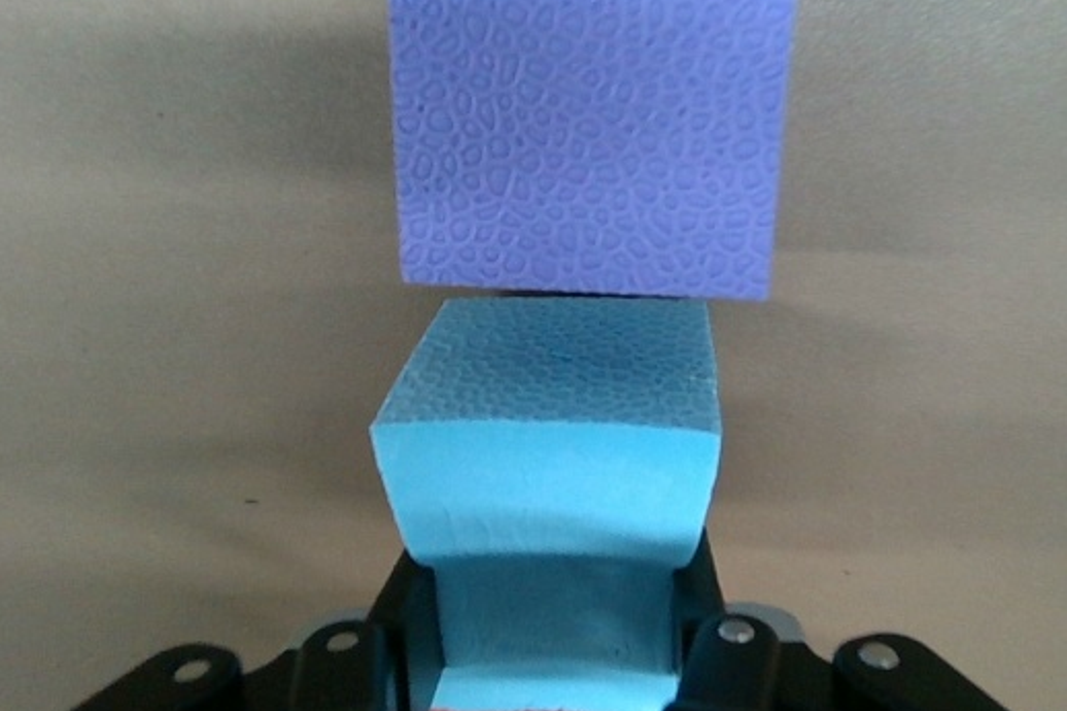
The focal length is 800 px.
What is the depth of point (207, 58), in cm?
18.4
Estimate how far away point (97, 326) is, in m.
0.210
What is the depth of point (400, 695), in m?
0.121
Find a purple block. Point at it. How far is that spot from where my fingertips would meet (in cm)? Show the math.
Where the fingertips would meet: pixel (560, 571), depth ≈ 16.4 cm
Purple block: pixel (592, 42), depth ≈ 11.3 cm
Forward = object depth - fingertip depth = 11.3 - 16.4 = -5.1 cm
Right of the fingertips ≈ 0.8 cm
Down from the fingertips ≈ -9.4 cm
Distance = √(forward² + right² + down²) = √((-5.1)² + 0.8² + (-9.4)²) = 10.7 cm
